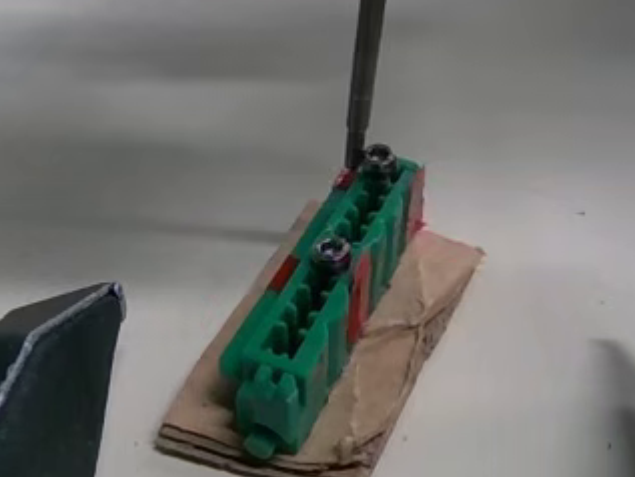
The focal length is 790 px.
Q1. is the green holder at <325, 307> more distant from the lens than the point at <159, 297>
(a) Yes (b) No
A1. b

